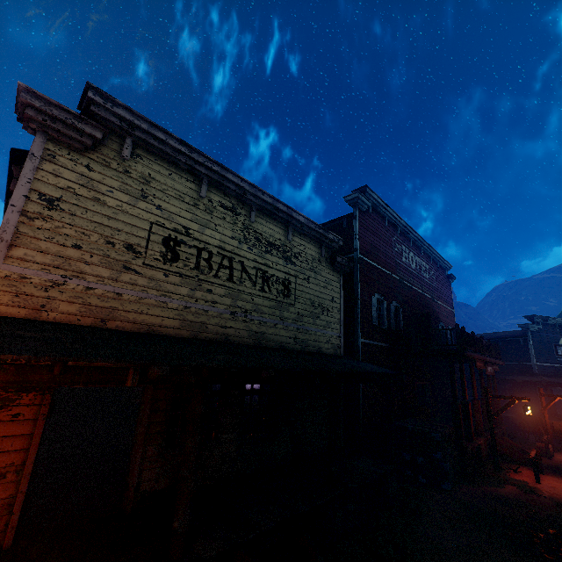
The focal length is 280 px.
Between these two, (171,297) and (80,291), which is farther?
(171,297)

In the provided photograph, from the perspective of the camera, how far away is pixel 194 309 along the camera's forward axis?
22.4ft

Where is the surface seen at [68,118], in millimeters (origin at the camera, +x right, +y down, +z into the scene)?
(-3983, -3059, 5277)

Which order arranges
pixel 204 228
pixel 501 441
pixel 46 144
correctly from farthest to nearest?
1. pixel 501 441
2. pixel 204 228
3. pixel 46 144

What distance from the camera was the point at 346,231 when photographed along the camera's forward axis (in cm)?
1411

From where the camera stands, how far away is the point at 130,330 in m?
5.73

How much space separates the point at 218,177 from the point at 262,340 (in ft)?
15.5

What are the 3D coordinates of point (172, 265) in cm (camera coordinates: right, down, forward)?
(-255, -36, 660)

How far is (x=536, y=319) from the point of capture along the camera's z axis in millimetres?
23234

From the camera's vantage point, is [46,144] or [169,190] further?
[169,190]

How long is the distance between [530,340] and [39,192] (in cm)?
3091

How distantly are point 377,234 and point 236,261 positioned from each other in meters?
10.0

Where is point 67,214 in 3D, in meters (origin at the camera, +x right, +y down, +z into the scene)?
(-4.02, -1.25, 5.29)

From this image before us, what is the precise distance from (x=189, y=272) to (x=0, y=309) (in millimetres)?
3344

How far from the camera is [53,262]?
5020 mm

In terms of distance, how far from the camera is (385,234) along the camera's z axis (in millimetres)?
16203

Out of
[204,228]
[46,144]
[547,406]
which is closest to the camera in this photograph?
[46,144]

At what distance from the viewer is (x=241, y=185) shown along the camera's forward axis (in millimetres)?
8156

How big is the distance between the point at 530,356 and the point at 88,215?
30.1 m

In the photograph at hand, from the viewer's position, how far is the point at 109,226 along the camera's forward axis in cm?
577

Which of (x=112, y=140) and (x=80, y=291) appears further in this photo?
(x=112, y=140)

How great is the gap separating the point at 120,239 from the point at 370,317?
10898mm

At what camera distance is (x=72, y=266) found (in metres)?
5.21
